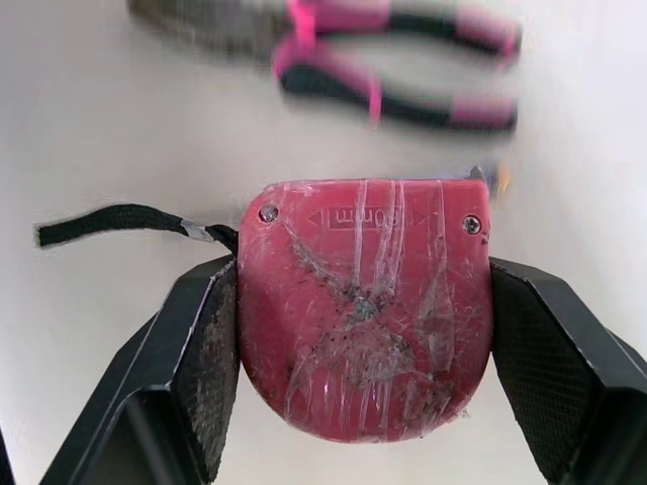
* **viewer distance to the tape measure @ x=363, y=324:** 8 centimeters
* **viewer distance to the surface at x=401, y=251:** 9 centimeters
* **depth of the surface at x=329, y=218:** 9 centimeters
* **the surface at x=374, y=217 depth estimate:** 9 centimeters
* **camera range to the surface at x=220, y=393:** 7 centimeters
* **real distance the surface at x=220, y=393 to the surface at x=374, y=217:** 5 centimeters
